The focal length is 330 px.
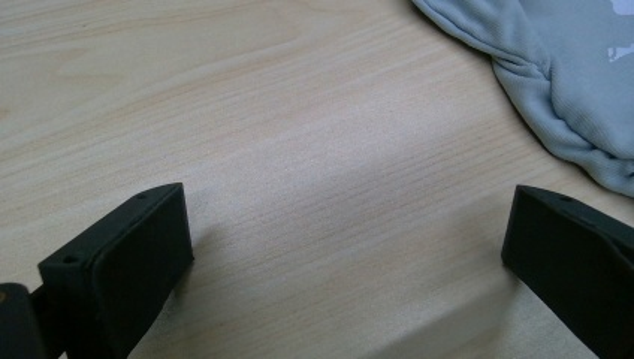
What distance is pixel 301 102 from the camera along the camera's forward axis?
0.398 ft

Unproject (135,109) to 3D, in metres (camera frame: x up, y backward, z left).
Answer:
(0.026, -0.121, 0.068)

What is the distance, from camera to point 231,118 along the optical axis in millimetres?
118

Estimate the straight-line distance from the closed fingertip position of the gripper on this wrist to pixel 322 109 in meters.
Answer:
0.035

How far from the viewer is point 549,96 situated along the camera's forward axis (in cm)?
11.2

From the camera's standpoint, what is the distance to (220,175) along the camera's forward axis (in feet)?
0.356

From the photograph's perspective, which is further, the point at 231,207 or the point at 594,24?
the point at 594,24

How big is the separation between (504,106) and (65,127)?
162 millimetres

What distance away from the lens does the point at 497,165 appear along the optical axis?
10.9 centimetres

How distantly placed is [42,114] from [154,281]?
0.096 metres

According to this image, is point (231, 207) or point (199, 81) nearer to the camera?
point (231, 207)

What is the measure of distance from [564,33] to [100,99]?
0.186 m

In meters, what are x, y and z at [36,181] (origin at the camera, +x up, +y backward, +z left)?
(-0.001, -0.108, 0.094)

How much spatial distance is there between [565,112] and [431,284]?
7.4 cm

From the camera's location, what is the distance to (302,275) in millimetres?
94

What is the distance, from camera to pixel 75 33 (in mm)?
139

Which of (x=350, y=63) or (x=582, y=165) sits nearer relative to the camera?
(x=582, y=165)

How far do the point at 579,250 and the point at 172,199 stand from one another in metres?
0.088

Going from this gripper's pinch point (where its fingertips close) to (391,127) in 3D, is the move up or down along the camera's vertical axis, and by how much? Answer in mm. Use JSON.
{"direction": "up", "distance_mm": 26}

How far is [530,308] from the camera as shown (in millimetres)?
90

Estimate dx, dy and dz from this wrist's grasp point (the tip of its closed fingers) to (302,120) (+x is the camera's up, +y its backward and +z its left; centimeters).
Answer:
(2.9, -0.4, 1.5)

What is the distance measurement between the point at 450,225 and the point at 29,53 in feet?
0.584

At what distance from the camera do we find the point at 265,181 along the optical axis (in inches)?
4.22

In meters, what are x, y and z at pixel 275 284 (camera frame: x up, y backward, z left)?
(-0.030, -0.093, 0.012)

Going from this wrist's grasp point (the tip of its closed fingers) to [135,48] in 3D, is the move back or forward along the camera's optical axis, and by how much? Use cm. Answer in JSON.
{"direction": "forward", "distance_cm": 2.1}
